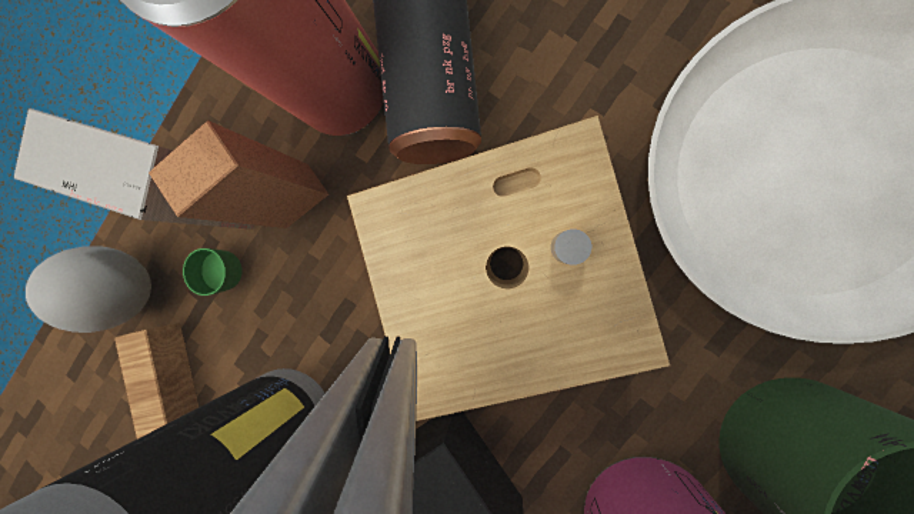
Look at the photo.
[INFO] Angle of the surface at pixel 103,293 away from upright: 27°
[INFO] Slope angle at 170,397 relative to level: 90°
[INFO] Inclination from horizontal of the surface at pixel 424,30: 11°
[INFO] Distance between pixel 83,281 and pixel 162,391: 8.3 centimetres
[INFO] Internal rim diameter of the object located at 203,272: 3.0 centimetres
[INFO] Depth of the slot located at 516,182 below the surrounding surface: 0.8 centimetres
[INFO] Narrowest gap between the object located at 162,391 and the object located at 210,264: 3.6 centimetres
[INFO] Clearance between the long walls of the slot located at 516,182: 1.0 centimetres
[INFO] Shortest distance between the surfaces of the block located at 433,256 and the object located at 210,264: 10.9 centimetres
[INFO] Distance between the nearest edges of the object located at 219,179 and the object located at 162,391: 10.9 centimetres
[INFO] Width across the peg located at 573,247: 1.6 centimetres
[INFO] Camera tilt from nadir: 8°
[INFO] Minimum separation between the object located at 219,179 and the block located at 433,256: 3.8 centimetres
